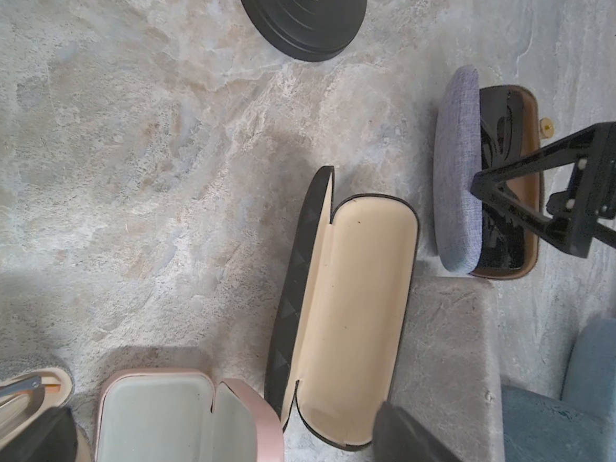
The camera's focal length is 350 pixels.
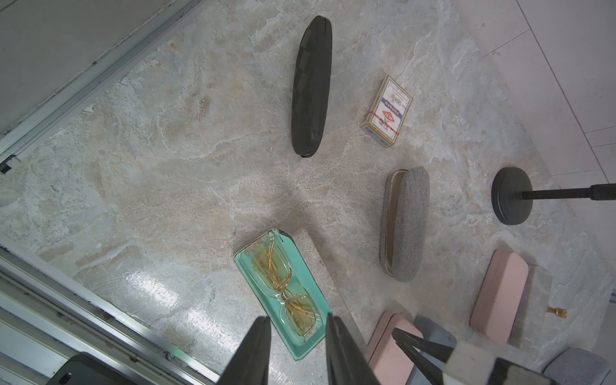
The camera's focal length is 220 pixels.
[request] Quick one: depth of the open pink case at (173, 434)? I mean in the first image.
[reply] 7.9 inches.
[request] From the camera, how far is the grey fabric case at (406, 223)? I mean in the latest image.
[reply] 12.2 inches.
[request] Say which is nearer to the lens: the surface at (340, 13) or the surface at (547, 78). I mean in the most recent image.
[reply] The surface at (340, 13).
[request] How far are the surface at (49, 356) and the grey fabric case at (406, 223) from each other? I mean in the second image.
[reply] 16.6 inches.
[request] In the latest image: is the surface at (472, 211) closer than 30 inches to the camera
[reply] Yep.
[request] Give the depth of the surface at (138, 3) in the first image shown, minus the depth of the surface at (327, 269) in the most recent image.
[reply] -4.3 inches.
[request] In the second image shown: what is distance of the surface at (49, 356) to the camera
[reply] 8.1 inches.
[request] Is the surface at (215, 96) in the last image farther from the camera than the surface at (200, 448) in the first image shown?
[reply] Yep.
